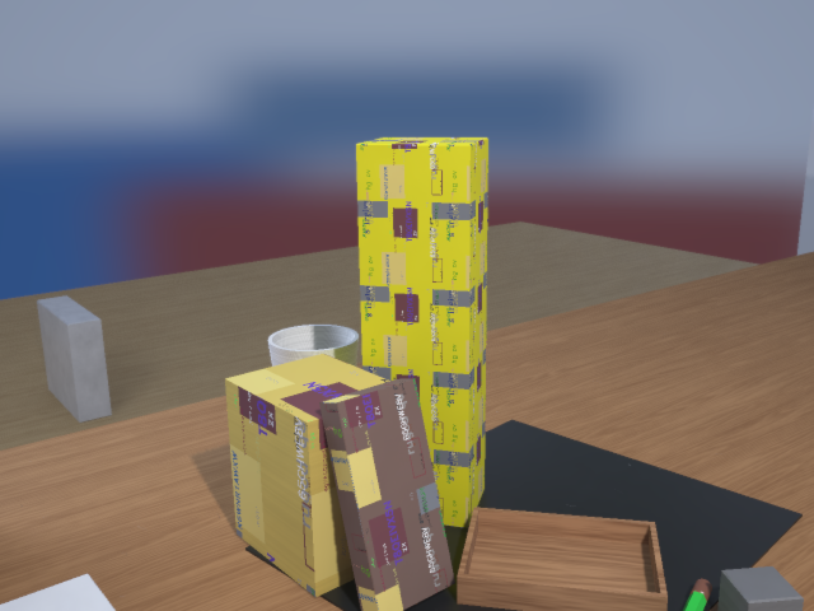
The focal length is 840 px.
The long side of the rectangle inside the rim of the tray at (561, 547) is 109 mm.
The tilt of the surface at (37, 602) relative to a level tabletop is 0 deg.
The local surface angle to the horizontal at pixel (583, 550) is 0 deg.
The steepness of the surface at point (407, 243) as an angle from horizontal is 90 deg.
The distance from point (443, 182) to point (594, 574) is 254 mm.
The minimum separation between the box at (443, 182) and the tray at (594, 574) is 4 mm.
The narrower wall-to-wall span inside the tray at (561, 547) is 75 mm.
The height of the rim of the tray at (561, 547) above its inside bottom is 14 mm.
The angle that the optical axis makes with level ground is 15 deg.
